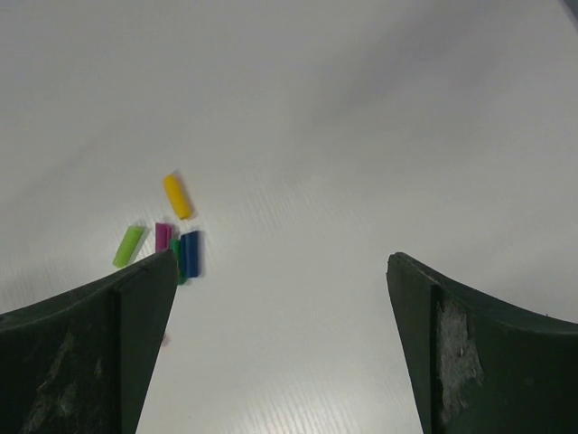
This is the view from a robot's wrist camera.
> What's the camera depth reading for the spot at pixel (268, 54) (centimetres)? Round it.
32
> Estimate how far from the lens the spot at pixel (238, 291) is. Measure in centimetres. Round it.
31
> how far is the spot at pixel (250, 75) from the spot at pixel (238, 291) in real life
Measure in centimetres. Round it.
19
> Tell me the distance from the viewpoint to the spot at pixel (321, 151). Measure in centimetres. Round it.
30
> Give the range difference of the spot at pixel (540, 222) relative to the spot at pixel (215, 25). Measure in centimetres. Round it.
-7
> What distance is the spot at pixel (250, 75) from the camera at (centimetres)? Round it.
32
